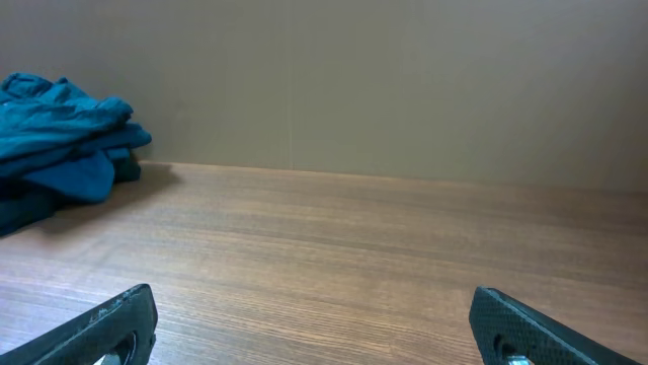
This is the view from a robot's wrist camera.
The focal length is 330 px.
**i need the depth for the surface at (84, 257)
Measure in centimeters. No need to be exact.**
Approximately 42 centimeters

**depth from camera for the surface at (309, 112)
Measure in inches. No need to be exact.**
Approximately 24 inches

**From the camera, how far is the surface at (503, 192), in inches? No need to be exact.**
Approximately 22 inches

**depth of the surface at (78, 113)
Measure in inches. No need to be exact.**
Approximately 20 inches

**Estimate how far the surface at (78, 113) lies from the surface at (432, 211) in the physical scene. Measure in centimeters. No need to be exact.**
Approximately 58 centimeters

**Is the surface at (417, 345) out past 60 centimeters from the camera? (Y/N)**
N

